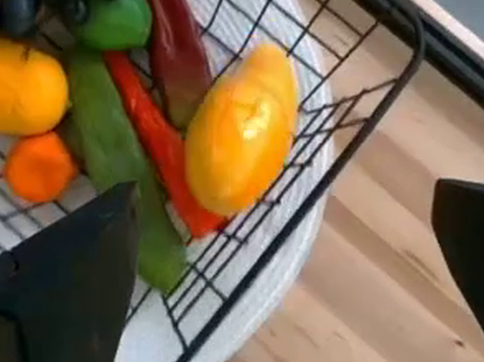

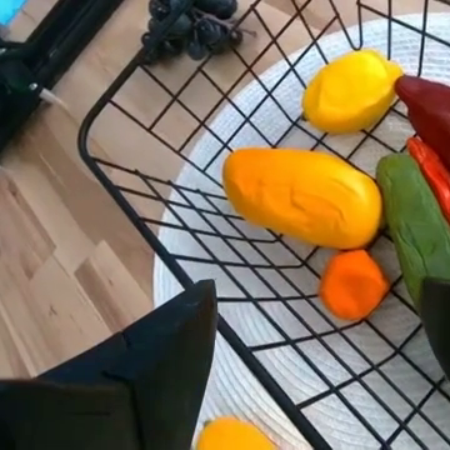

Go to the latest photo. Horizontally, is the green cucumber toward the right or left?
Right
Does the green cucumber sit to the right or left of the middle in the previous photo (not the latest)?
Left
